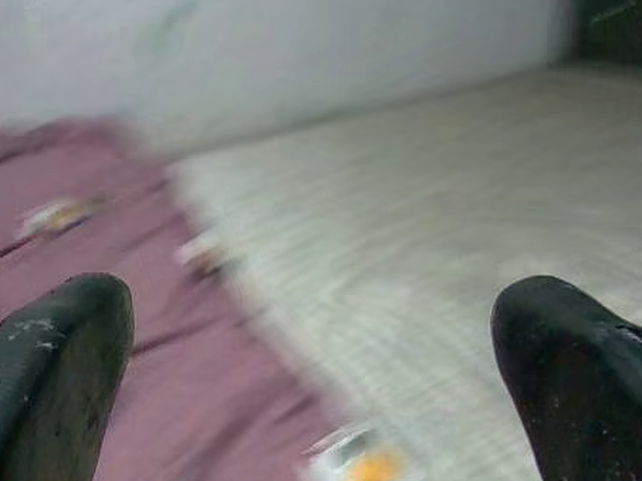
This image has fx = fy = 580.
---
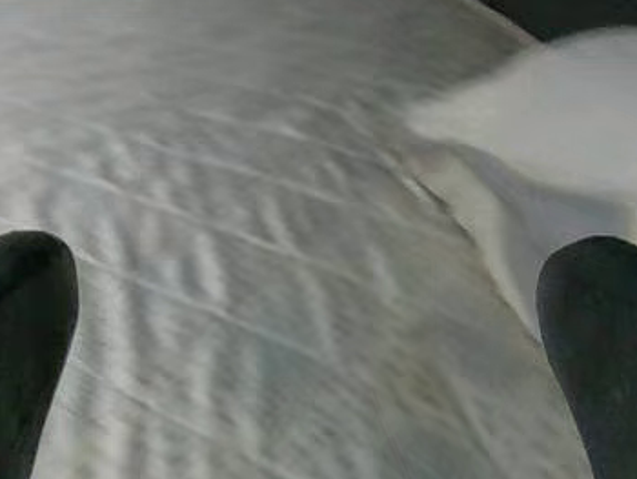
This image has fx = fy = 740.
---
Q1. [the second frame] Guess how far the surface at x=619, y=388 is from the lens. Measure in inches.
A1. 3.4 inches

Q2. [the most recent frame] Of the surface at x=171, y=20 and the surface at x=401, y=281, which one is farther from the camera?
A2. The surface at x=171, y=20

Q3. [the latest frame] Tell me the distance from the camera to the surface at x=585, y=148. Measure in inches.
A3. 19.1 inches

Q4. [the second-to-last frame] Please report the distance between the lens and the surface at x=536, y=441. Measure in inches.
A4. 3.5 inches

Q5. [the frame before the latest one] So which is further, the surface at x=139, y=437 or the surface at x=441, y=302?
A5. The surface at x=441, y=302

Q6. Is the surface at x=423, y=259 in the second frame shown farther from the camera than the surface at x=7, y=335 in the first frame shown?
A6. Yes

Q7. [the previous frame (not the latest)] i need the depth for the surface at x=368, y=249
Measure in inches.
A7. 33.2 inches

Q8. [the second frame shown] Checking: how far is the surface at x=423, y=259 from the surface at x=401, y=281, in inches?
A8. 1.4 inches

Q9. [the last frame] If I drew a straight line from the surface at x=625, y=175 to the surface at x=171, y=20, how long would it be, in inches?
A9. 30.2 inches

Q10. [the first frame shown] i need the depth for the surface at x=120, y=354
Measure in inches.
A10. 3.8 inches

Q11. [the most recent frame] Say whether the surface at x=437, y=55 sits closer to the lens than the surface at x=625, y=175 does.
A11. No

